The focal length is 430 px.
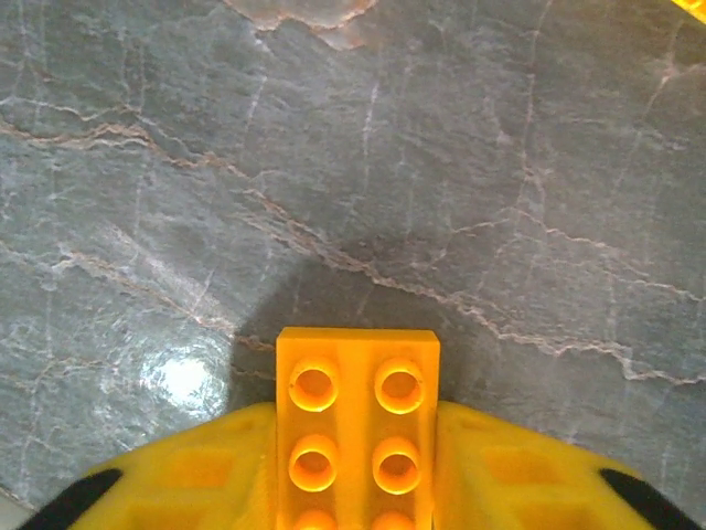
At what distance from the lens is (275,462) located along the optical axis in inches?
2.77

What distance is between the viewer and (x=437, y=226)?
8.9 cm

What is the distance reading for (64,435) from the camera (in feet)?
0.311

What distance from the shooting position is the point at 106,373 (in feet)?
0.306

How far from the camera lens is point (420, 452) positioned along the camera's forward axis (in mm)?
84

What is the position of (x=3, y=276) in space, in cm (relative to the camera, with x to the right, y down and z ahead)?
(-7.6, 0.3, 9.1)

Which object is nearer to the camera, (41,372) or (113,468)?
(113,468)

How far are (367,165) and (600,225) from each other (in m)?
0.050

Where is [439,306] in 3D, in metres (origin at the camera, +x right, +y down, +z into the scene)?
(0.017, 0.009, 0.091)

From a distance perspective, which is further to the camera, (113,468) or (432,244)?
(432,244)

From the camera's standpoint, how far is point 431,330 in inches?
3.60

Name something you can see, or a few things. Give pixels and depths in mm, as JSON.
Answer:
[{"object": "gripped yellow brick", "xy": [356, 377], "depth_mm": 83}]

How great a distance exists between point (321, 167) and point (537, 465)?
0.066 meters

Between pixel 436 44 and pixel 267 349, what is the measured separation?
72 mm

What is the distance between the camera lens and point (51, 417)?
0.310 feet

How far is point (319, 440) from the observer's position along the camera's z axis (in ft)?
0.270

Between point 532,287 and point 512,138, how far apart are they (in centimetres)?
3.1
